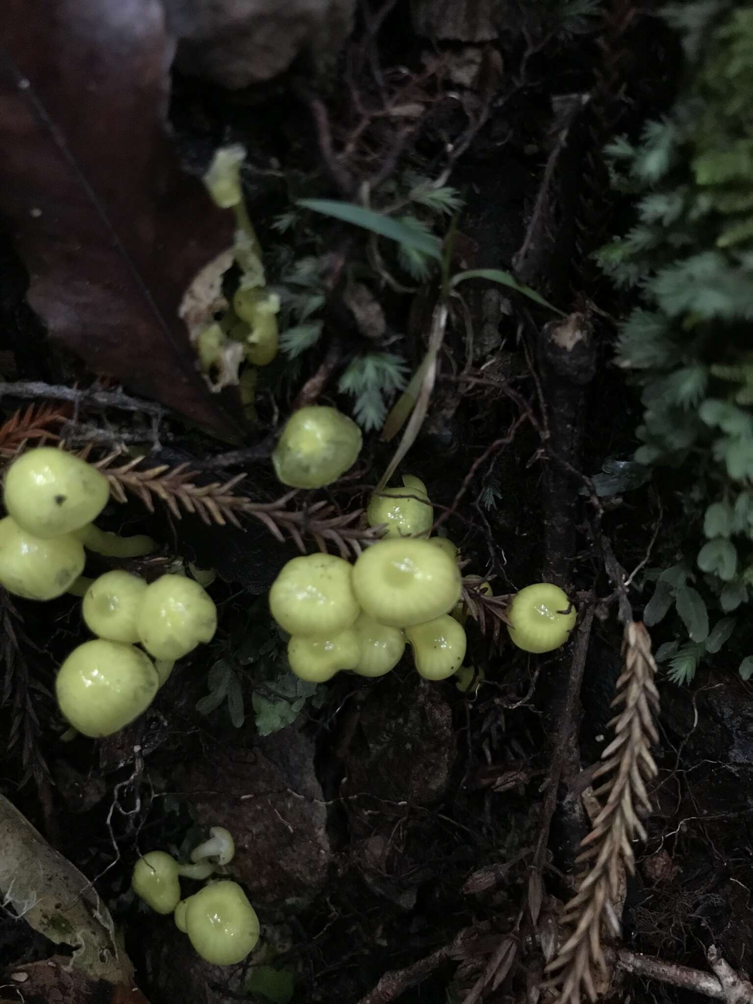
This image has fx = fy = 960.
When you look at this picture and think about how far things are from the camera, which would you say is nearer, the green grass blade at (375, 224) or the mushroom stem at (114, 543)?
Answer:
Depth-wise, of the green grass blade at (375, 224) and the mushroom stem at (114, 543), the nearer is the green grass blade.
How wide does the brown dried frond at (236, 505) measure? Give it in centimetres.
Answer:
Width-wise, the brown dried frond at (236, 505) comes in at 0.8 cm.
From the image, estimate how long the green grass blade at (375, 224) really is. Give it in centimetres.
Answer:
Taking its longest dimension, the green grass blade at (375, 224) measures about 2.2 cm.
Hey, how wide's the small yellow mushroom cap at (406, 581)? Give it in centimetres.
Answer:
For the small yellow mushroom cap at (406, 581), the width is 1.6 cm.
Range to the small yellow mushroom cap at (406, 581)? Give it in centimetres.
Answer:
From where the picture was taken, the small yellow mushroom cap at (406, 581) is about 14.2 cm away.
